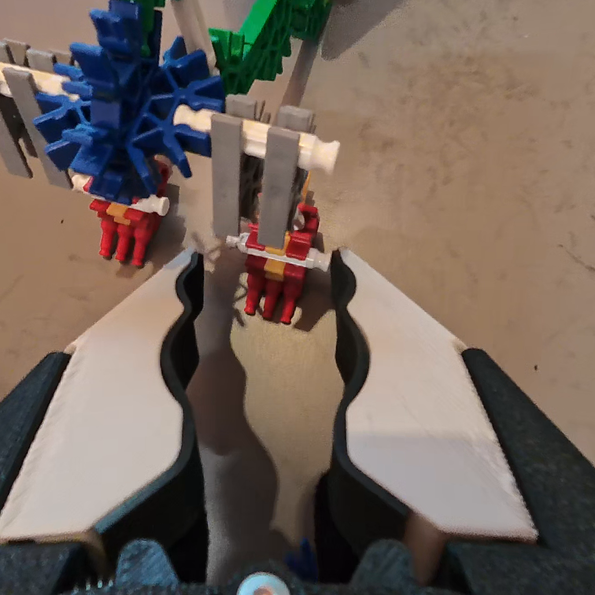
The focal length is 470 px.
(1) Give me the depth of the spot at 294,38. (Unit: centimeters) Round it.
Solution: 18
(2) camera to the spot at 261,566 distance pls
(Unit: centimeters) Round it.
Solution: 14
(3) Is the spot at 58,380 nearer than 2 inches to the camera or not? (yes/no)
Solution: No.
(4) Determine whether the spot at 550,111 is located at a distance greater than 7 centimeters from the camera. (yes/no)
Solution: Yes.
